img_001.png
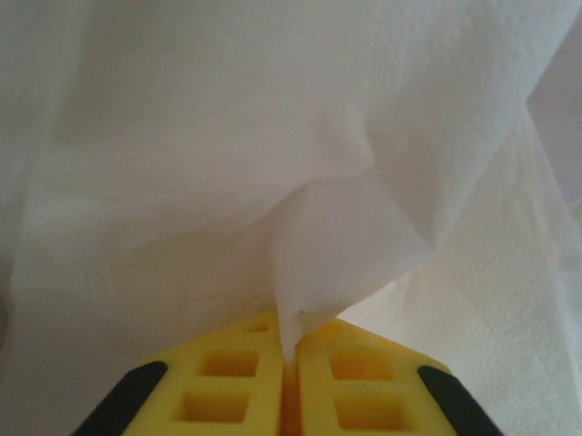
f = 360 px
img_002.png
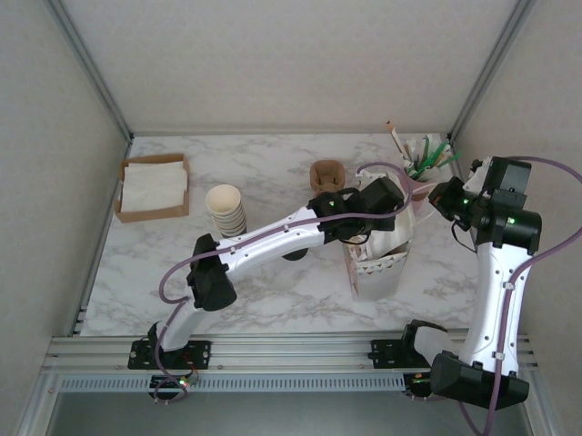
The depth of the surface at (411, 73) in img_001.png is 2.8 inches.
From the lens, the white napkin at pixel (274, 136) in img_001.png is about 2.8 inches away.
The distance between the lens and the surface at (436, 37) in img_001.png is 2.8 inches.
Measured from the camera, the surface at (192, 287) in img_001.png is 3.1 inches away.
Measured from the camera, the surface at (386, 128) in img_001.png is 3.0 inches away.
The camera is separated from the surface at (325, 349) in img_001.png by 2.7 inches.
